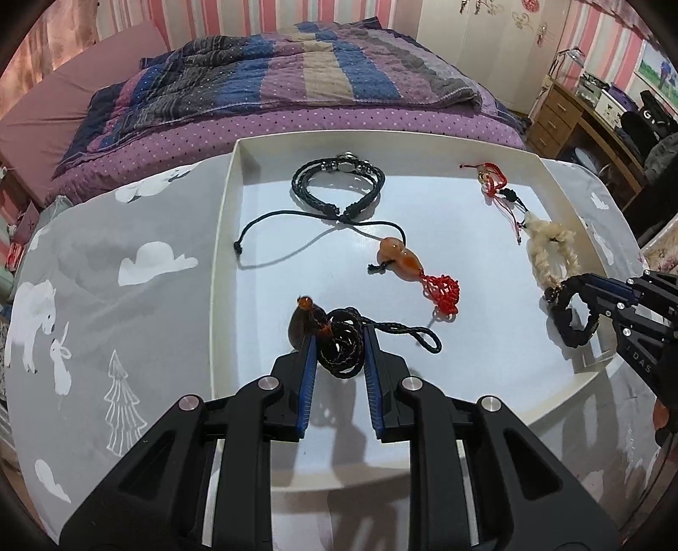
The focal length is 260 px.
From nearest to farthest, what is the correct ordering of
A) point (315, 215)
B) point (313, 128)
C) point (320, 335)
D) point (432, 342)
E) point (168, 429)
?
1. point (168, 429)
2. point (320, 335)
3. point (432, 342)
4. point (315, 215)
5. point (313, 128)

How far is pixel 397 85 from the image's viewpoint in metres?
0.765

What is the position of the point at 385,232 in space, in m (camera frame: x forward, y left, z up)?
(0.189, -0.034, 0.028)

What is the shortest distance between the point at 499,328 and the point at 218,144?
859 mm

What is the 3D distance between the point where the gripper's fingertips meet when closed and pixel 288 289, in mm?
51

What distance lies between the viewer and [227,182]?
0.523ft

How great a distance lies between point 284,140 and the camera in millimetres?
194

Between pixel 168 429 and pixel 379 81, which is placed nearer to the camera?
pixel 168 429

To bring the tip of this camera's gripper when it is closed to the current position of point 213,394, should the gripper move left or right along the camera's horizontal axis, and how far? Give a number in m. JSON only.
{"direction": "left", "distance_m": 0.057}

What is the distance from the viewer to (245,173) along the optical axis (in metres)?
0.202

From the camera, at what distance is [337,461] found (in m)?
0.116

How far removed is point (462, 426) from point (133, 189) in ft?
1.024

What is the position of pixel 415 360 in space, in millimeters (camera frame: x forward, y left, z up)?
(147, -46, -54)

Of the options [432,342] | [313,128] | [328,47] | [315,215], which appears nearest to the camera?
[432,342]

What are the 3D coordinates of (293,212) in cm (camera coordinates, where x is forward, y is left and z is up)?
(19.1, 3.4, 4.3)

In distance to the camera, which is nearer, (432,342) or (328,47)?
(432,342)

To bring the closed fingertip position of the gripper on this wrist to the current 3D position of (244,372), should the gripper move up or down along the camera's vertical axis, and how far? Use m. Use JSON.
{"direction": "down", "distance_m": 0.025}

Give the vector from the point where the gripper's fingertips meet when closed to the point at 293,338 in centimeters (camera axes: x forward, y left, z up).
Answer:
(1.8, 2.6, -0.5)

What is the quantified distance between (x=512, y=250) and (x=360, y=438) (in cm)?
19.1

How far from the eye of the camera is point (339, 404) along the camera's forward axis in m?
0.133

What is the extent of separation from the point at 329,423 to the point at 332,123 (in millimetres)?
820

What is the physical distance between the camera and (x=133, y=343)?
0.135 m

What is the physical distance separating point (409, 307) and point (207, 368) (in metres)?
0.132

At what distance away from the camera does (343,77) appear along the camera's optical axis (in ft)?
2.566

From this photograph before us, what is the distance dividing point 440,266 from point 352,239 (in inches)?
2.60

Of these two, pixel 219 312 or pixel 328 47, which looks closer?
pixel 219 312

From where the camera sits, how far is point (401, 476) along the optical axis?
11.3 cm
